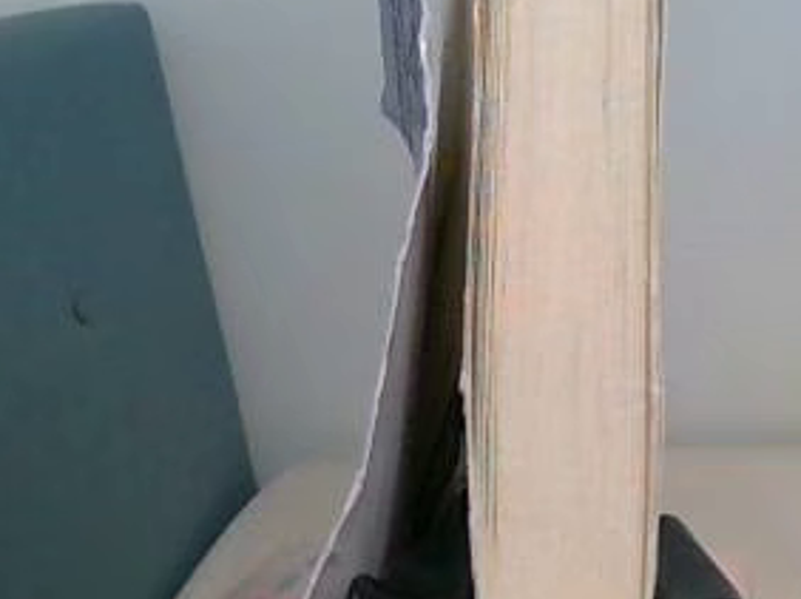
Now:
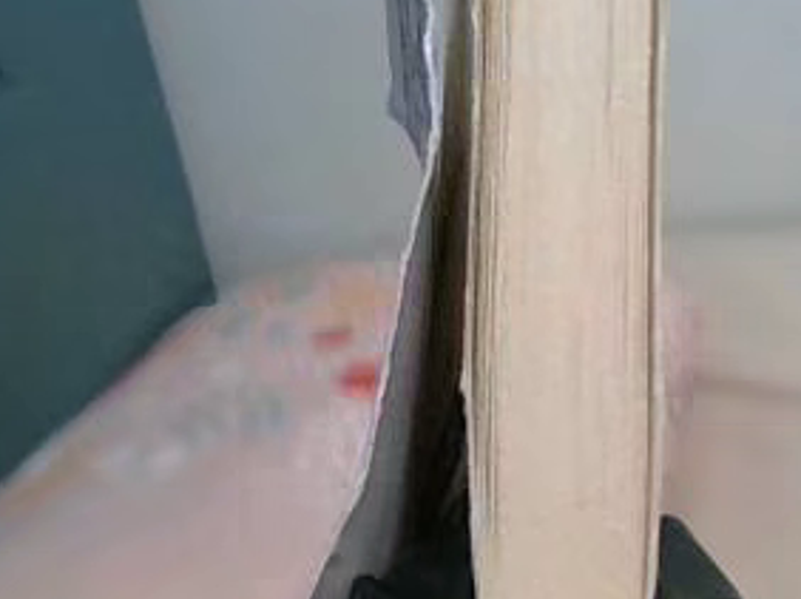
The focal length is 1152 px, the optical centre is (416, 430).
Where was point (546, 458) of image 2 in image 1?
moved
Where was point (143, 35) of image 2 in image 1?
[202, 246]
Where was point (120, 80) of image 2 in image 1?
[181, 296]
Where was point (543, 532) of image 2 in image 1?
moved
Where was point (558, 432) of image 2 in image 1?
moved
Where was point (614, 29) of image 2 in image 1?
moved
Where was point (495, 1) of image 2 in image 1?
moved
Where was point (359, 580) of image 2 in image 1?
on the gripper
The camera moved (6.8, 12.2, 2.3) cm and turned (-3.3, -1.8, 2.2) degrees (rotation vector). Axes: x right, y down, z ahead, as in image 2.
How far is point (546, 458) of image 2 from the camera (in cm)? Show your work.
Match in image 1: it moved, so can't triangulate
Depth by eye ≈ 8.0 cm
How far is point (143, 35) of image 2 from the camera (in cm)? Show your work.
Match in image 1: (202, 246)
Lens distortion: small
Without the rotation = (202, 246) rotated by (3.3, 1.8, -2.2) degrees = (229, 186)
Parallax in y = 186 - 35 = 151 px
Pixels from centre = 186 - 430 = -244 px
Depth = (focal length × move down - pixels from centre × move ahead) / parallax = (1152 × 12.2 - (-244) × 2.3) / 151 = (14054.4 - (-561.2)) / 151 = 14615.6 / 151 = 96.8 cm
